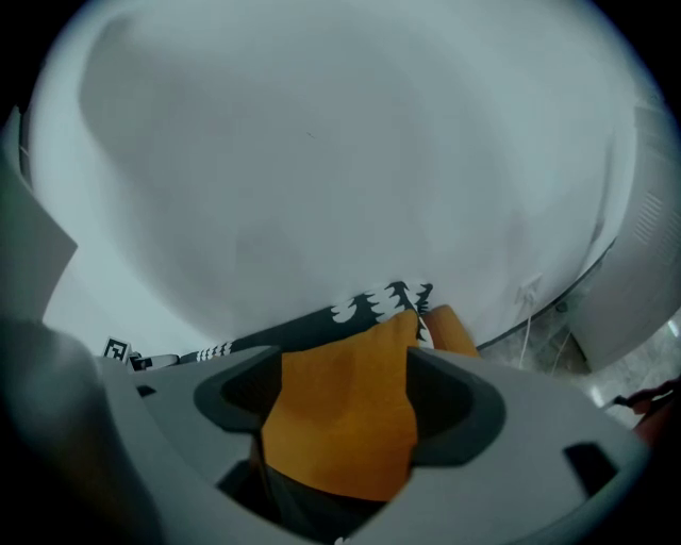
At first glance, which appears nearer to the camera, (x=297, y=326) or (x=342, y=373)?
(x=342, y=373)

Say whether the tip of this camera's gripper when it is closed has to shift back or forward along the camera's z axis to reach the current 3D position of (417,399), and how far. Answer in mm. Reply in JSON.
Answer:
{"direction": "back", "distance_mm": 38}

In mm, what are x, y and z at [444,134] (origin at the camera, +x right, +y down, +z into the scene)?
(118, -155, 132)

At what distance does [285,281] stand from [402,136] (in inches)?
10.26

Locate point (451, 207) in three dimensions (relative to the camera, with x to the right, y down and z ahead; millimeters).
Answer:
(150, -86, 185)

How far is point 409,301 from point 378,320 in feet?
0.186

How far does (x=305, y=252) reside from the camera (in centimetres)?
22.9

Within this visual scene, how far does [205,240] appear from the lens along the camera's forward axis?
21.0cm

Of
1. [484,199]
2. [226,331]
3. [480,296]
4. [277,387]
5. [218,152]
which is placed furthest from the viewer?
[226,331]

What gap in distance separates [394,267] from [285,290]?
0.188m

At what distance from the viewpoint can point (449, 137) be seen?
0.133 m

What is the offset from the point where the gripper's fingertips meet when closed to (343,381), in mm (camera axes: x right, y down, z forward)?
(9, 82, 67)

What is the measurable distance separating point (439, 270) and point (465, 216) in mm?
99

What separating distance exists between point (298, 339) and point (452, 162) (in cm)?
37.0

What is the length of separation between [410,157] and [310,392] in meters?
0.318

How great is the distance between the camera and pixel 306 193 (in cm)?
17.9

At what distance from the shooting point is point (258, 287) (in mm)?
272

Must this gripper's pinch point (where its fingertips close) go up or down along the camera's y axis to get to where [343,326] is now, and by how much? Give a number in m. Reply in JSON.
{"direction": "down", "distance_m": 0.038}

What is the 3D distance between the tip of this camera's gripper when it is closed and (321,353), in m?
0.120

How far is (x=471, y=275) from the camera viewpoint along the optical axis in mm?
259

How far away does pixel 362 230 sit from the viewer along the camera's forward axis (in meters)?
0.209

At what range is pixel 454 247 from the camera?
22.4 centimetres

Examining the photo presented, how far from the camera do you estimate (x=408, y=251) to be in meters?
0.230

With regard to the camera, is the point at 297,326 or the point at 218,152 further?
the point at 297,326

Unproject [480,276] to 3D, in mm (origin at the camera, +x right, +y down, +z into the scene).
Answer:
(277, 11, 262)

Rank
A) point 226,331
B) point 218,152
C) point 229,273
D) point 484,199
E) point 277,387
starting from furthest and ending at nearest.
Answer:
point 226,331 > point 229,273 > point 484,199 > point 218,152 > point 277,387

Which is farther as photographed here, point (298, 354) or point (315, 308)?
point (315, 308)
